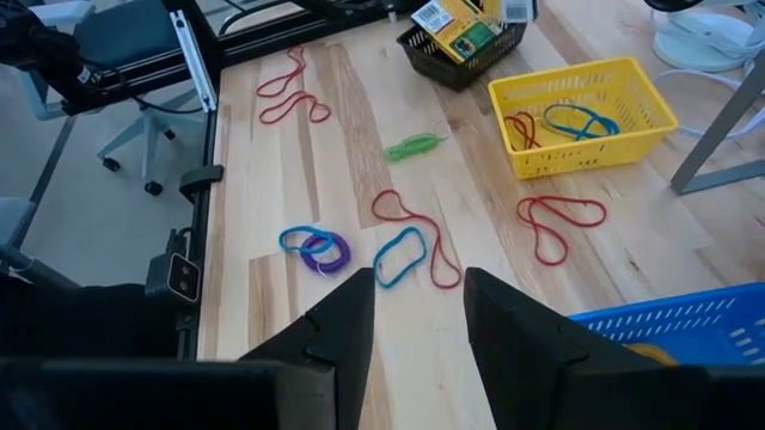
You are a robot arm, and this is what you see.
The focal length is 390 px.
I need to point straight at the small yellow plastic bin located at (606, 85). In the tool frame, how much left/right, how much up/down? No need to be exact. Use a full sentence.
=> It's 24 cm right and 4 cm up in the gripper's frame.
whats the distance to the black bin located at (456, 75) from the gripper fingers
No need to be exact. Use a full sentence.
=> The black bin located at (456, 75) lies roughly 42 cm from the fingertips.
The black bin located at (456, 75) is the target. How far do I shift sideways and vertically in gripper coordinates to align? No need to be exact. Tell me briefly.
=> Move 8 cm right and 5 cm up.
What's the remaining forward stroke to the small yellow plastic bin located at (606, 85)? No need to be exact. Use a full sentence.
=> Along the gripper's pointing direction, the small yellow plastic bin located at (606, 85) lies ahead of the fingertips by 36 cm.
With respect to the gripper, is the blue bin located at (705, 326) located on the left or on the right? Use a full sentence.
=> To line up with the blue bin located at (705, 326), the gripper must shift right.
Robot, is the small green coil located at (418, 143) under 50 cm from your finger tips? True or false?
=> true
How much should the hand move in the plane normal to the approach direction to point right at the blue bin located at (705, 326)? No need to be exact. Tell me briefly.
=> It's 24 cm right and 13 cm down.
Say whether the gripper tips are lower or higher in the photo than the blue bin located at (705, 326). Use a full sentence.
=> The gripper tips are higher in the photo.
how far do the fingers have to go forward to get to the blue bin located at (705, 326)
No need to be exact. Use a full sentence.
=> The approach-axis offset between the TCP and the blue bin located at (705, 326) is 16 cm.
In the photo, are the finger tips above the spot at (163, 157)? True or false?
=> False.
